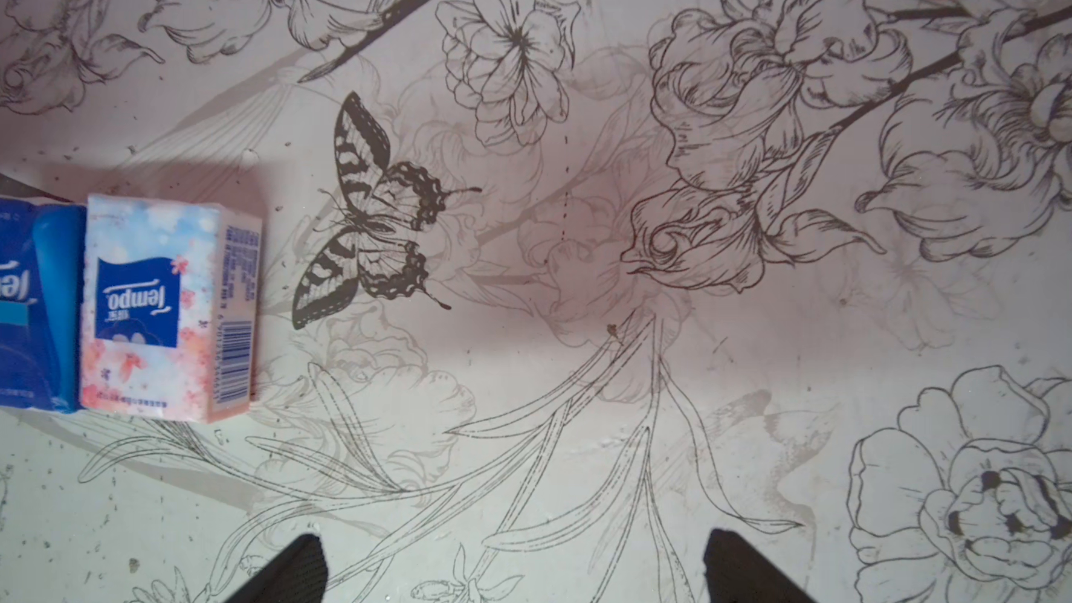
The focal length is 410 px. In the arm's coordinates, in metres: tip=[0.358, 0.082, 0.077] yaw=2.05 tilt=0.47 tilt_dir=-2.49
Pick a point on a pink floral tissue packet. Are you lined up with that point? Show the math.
Pink floral tissue packet: at (172, 255)
Where the gripper would land: (533, 461)
Offset right in the picture ≈ -0.127 m
Offset up in the picture ≈ 0.074 m
Picture right, in the arm's axes = (cos(yaw), sin(yaw)) = (cos(2.05), sin(2.05)) = (-0.461, 0.887)
Picture up, in the arm's axes = (-sin(yaw), cos(yaw)) = (-0.887, -0.461)
Move = offset right * picture right + offset up * picture up = -0.127 * (-0.461, 0.887) + 0.074 * (-0.887, -0.461) = (-0.007, -0.147) m
Goal = tip + move = (0.358, 0.082) + (-0.007, -0.147) = (0.351, -0.065) m
Length of the move = sqrt((-0.007)^2 + (-0.147)^2) = 0.147 m
Lined up (within 0.02 m)? 0.147 >= 0.02, so no
